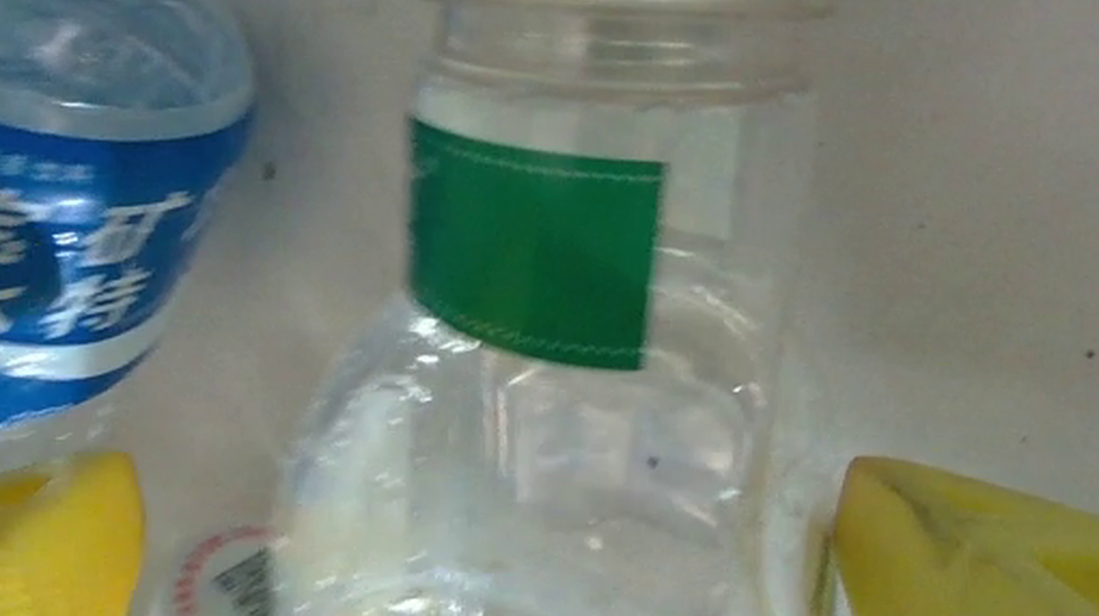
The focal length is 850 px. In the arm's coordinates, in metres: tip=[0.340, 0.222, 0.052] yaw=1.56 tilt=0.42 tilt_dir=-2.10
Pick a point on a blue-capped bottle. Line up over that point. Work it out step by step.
Blue-capped bottle: pixel (24, 98)
Where the gripper would land: (490, 496)
Gap right in the picture ≈ -0.046 m
Gap up in the picture ≈ 0.044 m
Picture right, in the arm's axes = (cos(yaw), sin(yaw)) = (cos(1.56), sin(1.56)) = (0.011, 1.000)
Picture up, in the arm's axes = (-sin(yaw), cos(yaw)) = (-1.000, 0.011)
Move = gap right × picture right + gap up × picture up = -0.046 × (0.011, 1.000) + 0.044 × (-1.000, 0.011) = (-0.045, -0.046) m
New position = tip + move = (0.340, 0.222) + (-0.045, -0.046) = (0.295, 0.176) m
Length of the move = √((-0.045)² + (-0.046)²) = 0.064 m
Lined up already (within 0.02 m)? 0.064 ≥ 0.02, so no
